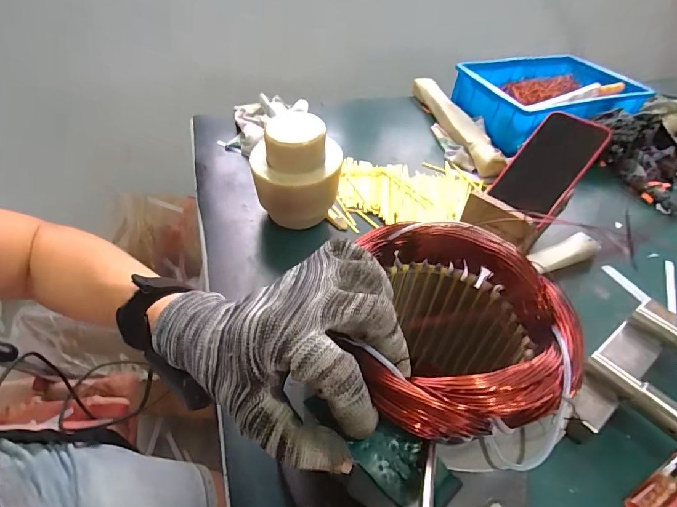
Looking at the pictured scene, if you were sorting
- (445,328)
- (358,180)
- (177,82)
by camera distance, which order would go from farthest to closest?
(177,82)
(358,180)
(445,328)

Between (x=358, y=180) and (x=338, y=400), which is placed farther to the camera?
(x=358, y=180)

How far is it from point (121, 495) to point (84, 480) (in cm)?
4.3

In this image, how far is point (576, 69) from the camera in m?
0.796

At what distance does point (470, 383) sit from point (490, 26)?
157.8cm

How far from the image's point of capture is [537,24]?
1444 mm

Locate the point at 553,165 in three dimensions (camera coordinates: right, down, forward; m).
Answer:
(0.288, -0.120, 0.575)

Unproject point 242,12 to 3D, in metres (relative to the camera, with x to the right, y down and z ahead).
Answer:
(-0.246, -0.609, 0.987)

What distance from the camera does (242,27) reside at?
101.7 centimetres

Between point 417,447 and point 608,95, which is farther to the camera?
point 608,95

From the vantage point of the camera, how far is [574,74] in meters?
0.791

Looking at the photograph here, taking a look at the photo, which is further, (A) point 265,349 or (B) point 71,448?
(B) point 71,448

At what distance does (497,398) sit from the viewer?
0.628 ft

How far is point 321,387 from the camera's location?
0.174m

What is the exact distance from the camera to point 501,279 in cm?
27.6

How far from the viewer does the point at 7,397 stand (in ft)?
1.733

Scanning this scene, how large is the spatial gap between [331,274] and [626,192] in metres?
0.632

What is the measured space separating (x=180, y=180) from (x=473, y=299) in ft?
3.740

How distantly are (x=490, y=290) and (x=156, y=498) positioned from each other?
423 millimetres

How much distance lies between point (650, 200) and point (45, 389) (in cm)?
92.5

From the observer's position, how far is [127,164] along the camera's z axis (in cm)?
123.2

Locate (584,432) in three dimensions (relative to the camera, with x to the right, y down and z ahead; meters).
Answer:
(0.206, 0.152, 0.361)

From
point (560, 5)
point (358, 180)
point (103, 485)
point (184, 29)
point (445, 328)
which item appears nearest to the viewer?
point (445, 328)
